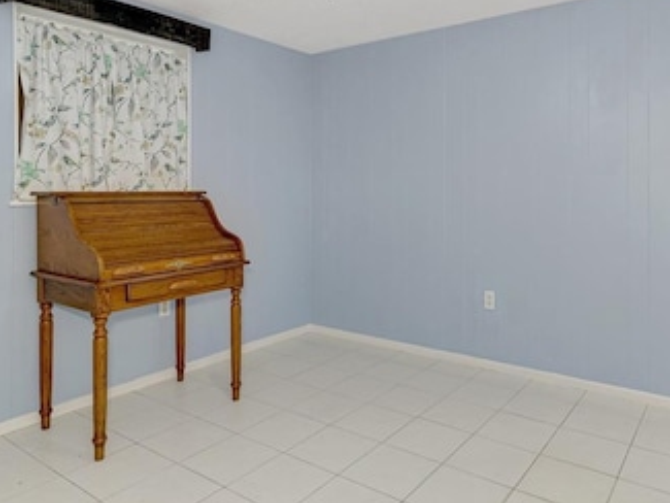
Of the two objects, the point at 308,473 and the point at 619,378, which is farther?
the point at 619,378

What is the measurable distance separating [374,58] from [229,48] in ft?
3.30

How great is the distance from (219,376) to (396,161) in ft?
5.85

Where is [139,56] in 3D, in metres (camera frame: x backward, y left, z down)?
(-3.03, 1.09, -1.11)

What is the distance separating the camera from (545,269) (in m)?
3.15

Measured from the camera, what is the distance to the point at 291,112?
404cm

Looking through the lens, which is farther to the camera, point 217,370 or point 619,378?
point 217,370

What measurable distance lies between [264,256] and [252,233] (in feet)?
0.68

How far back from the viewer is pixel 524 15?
119 inches

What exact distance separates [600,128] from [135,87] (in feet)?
8.49

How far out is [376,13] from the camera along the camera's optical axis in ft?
10.3

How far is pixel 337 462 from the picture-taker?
241 centimetres

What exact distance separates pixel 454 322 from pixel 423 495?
158 centimetres

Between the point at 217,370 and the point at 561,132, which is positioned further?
the point at 217,370

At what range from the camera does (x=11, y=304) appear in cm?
271

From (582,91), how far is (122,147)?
256 cm

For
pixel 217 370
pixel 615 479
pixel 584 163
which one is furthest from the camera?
pixel 217 370

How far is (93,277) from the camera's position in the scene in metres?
2.43

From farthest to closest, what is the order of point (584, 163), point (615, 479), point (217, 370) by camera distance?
1. point (217, 370)
2. point (584, 163)
3. point (615, 479)

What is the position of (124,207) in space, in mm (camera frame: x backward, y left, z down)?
(-2795, 1034, -238)

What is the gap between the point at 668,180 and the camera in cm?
265

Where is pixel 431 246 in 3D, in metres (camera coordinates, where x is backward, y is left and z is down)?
(-3.64, -0.66, -0.05)

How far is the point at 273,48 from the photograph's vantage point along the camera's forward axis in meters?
3.85
